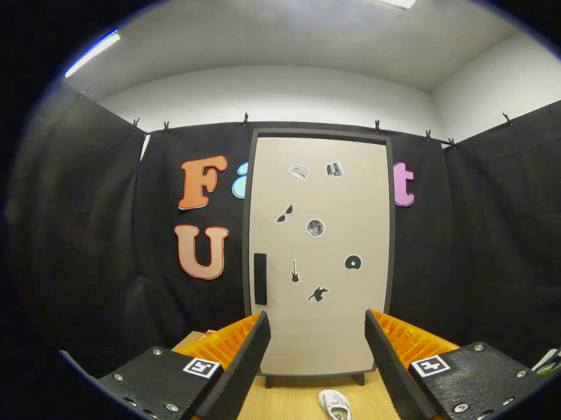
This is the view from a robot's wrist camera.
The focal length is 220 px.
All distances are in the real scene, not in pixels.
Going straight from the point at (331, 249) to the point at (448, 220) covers 0.983 metres.
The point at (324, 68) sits 1.723 metres from the camera.
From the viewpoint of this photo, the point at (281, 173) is 0.537 metres away.
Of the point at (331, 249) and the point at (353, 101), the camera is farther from the point at (353, 101).
